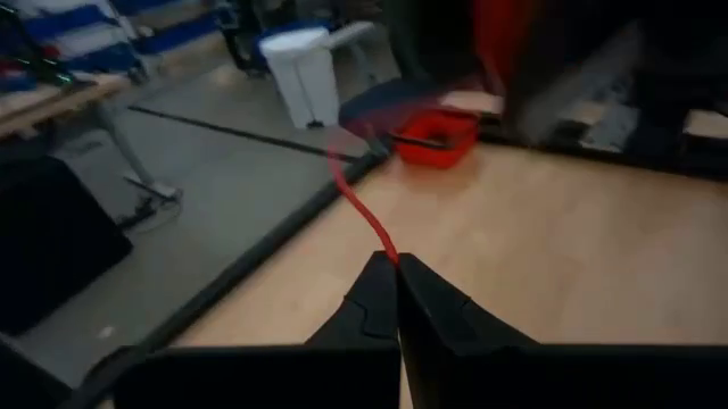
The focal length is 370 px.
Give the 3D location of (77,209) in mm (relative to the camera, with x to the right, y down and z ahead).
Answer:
(-1351, 9, 1706)

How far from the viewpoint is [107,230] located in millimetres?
1830

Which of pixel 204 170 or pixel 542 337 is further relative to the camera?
pixel 204 170

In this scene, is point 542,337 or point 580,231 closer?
point 542,337

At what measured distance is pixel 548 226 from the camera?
0.450 metres

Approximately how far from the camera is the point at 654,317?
33.5 cm

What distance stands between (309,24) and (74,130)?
1953 millimetres

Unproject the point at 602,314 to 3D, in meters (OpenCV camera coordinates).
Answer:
(0.225, 0.102, 0.348)

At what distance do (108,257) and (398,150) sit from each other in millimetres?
1864

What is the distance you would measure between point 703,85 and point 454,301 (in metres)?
0.514

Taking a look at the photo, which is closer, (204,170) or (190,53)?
(204,170)

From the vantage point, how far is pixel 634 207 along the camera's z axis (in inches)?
17.53

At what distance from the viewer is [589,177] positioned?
0.503 meters

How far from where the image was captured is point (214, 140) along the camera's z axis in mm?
2934

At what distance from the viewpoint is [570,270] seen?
393mm

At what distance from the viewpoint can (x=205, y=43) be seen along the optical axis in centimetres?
464.9

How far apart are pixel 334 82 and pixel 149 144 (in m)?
1.745
